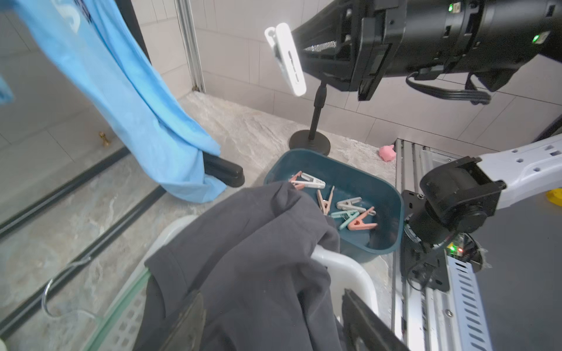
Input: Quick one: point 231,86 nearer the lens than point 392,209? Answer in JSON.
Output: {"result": false}
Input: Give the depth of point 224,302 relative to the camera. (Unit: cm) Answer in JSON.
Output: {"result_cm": 18.4}
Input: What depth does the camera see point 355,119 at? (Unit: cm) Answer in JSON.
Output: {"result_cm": 60.7}
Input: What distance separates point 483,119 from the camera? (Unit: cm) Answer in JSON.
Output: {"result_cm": 48.6}
